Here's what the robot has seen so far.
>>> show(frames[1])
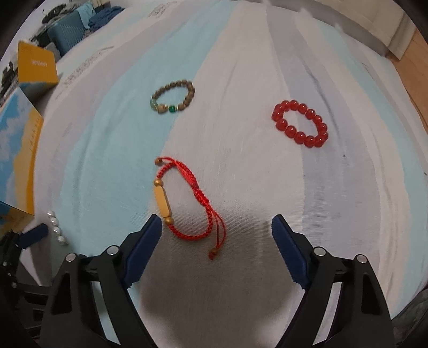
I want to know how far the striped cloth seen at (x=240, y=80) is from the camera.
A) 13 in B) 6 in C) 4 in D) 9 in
D)
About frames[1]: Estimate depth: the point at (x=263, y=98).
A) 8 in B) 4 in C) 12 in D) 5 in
A)
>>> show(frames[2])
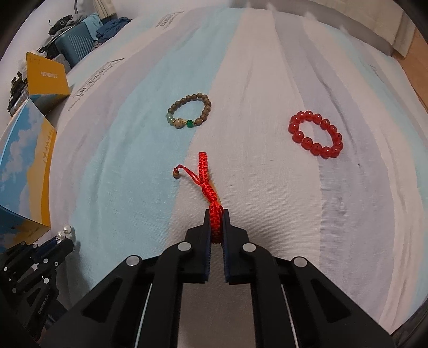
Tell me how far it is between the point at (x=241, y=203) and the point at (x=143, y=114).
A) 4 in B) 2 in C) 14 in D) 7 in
D)
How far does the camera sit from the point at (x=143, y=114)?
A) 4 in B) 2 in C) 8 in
C)
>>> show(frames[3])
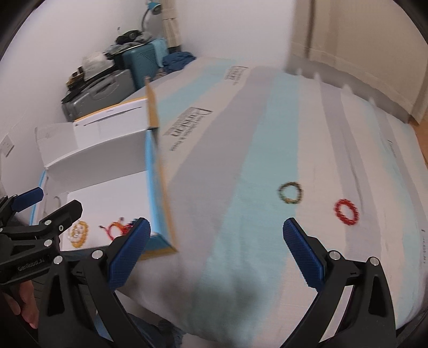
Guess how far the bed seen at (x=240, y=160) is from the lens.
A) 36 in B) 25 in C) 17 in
C)
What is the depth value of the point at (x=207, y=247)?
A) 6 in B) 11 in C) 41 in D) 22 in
B)
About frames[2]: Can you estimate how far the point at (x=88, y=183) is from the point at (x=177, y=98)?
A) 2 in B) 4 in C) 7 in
C)
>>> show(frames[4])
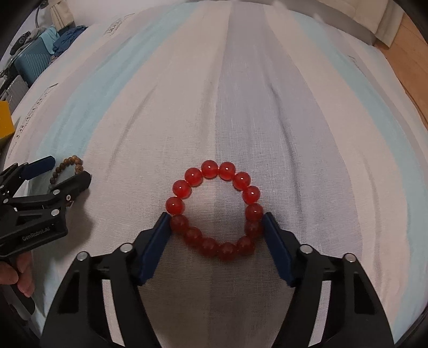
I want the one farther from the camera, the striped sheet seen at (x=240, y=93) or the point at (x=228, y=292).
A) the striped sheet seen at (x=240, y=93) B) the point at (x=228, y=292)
A)
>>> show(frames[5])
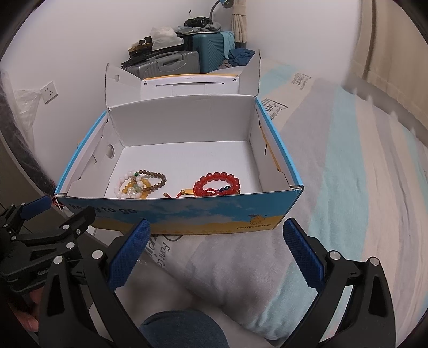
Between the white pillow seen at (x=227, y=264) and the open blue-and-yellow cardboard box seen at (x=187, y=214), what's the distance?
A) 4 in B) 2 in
A)
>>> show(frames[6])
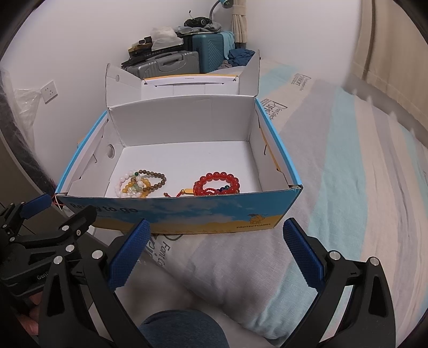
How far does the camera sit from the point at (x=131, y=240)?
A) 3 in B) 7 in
A)
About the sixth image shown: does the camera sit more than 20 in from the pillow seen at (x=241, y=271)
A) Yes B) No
B)
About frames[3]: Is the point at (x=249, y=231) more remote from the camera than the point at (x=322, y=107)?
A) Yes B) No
B)
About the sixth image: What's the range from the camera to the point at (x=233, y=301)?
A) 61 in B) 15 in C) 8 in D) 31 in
C)
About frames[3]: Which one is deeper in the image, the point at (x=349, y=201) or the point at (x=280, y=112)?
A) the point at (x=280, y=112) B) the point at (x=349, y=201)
A)
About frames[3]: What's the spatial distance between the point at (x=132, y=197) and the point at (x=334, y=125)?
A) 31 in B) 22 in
A)
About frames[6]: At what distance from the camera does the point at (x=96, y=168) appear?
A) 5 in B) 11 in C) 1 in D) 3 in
B)
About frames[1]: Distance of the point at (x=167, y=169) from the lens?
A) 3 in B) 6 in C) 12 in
B)
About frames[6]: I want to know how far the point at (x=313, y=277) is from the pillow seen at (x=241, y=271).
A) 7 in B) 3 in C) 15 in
A)
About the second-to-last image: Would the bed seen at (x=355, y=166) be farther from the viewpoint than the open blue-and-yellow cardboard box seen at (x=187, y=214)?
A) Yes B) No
A)
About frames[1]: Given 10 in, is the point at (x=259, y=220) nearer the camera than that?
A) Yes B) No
A)
